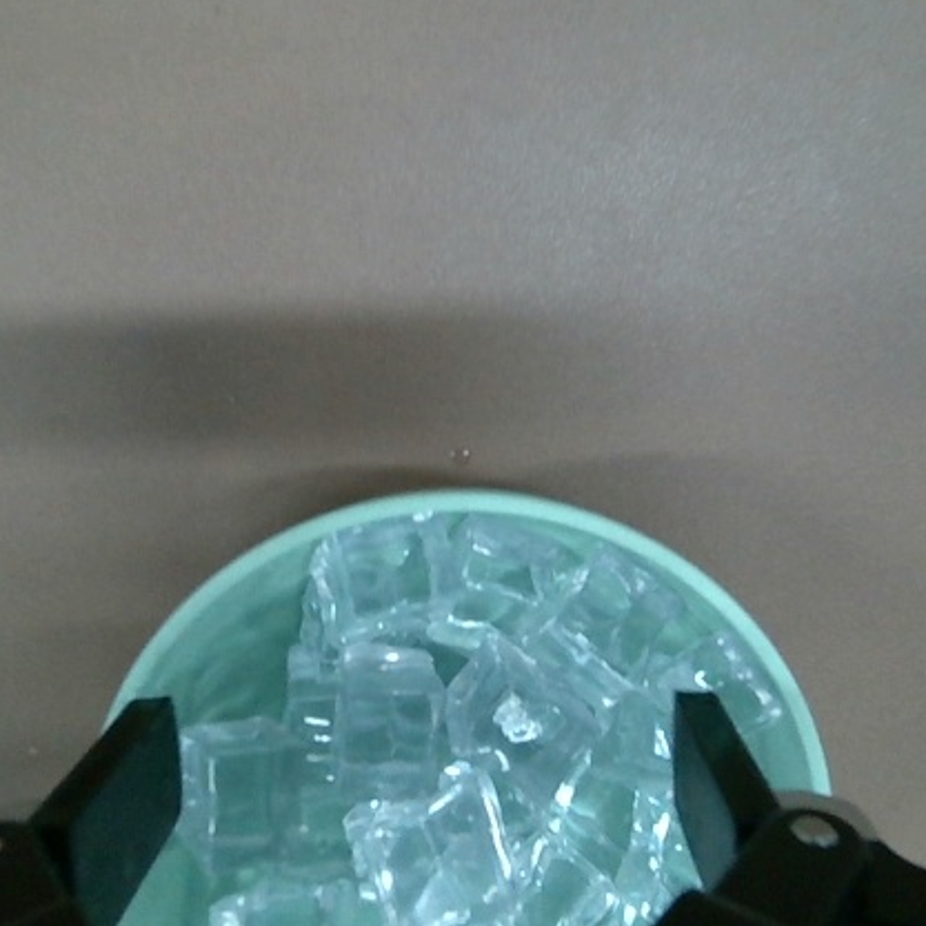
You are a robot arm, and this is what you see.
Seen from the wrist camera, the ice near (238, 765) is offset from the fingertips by 37 millimetres left.
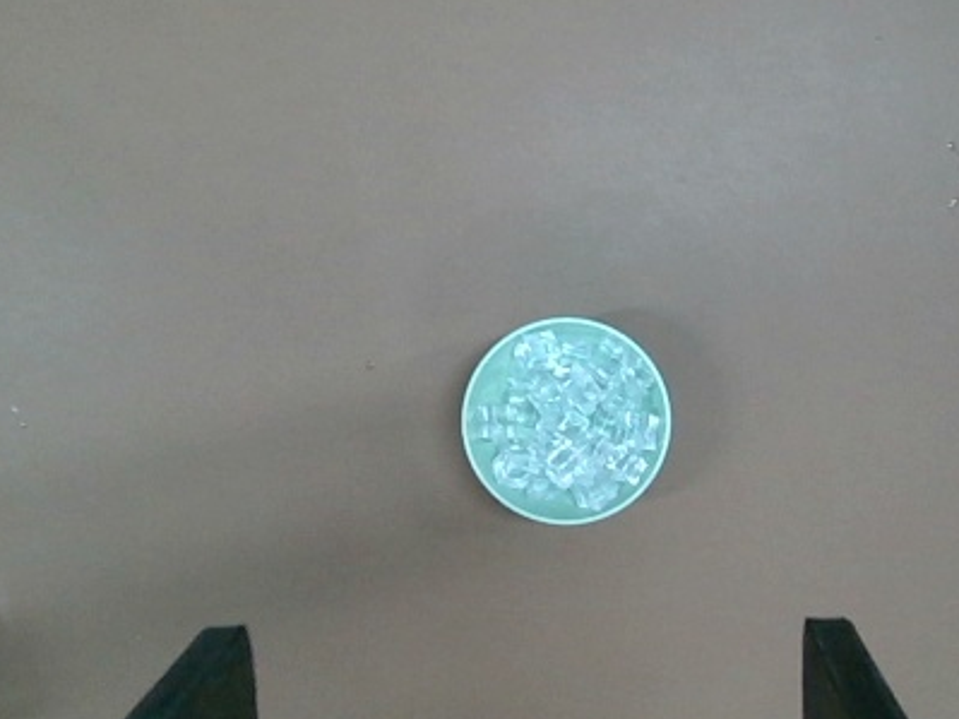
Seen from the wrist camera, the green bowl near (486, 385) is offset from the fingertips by 53 millimetres left.
